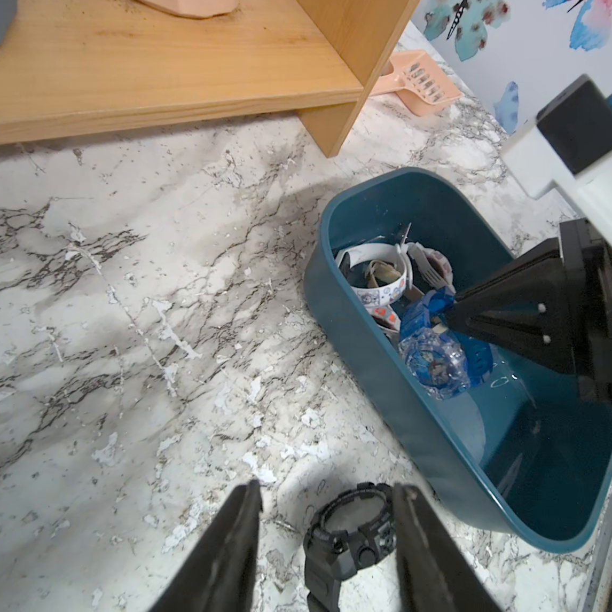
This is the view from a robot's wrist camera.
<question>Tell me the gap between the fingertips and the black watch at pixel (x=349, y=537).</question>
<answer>Around 96 mm to the black watch at pixel (x=349, y=537).</answer>
